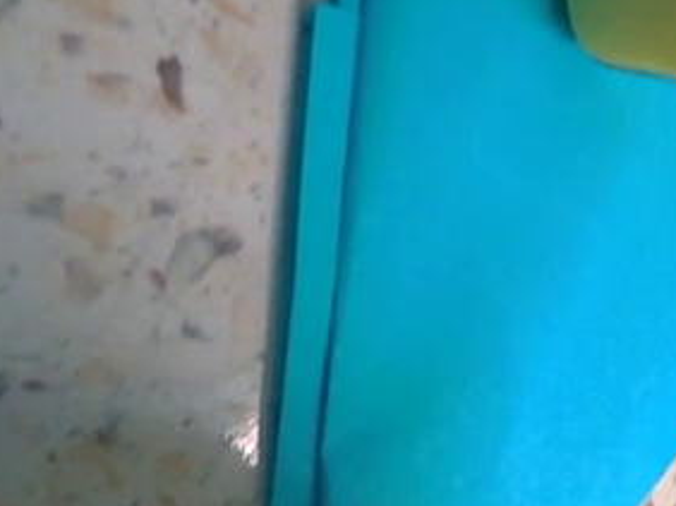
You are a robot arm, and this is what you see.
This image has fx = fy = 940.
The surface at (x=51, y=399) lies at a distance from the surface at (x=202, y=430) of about 1.2 cm.
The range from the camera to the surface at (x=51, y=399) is 6.5 cm.
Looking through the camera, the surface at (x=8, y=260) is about 6.2 cm away.
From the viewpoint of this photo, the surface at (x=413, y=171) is 7.9 cm away.
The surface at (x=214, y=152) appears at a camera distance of 6.9 cm.
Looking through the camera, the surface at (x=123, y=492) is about 6.9 cm away.
